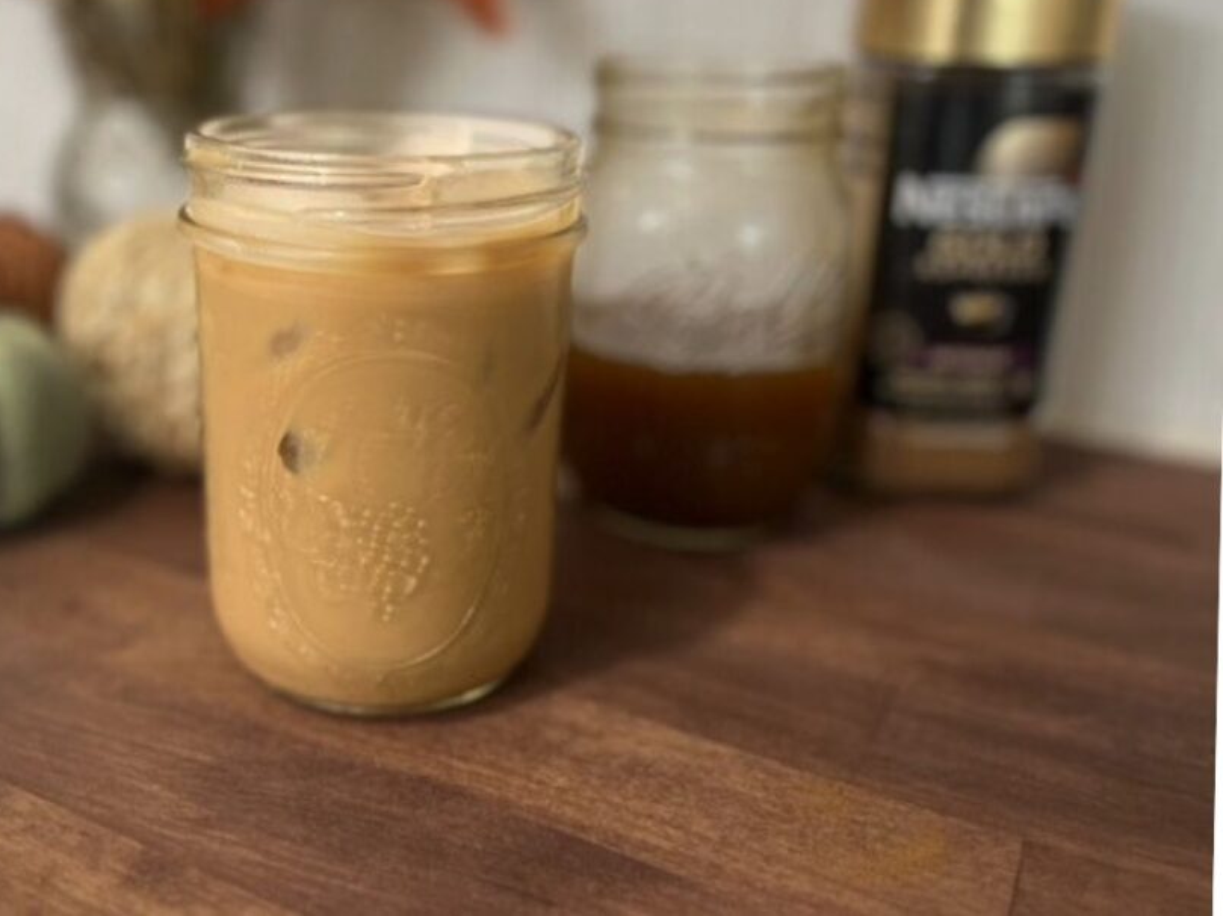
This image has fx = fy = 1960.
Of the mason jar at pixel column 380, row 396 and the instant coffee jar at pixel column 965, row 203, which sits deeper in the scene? The instant coffee jar
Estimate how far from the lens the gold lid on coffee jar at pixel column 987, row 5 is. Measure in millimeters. 522 mm
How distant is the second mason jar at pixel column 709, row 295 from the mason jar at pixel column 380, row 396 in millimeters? 130 mm
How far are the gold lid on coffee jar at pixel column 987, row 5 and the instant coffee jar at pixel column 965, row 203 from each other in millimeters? 55 mm
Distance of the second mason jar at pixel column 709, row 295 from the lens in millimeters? 528 mm
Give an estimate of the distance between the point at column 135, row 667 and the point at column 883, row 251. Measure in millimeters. 241 mm
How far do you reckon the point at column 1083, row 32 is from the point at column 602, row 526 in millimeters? 187 mm
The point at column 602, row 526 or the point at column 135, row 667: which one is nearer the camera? The point at column 135, row 667
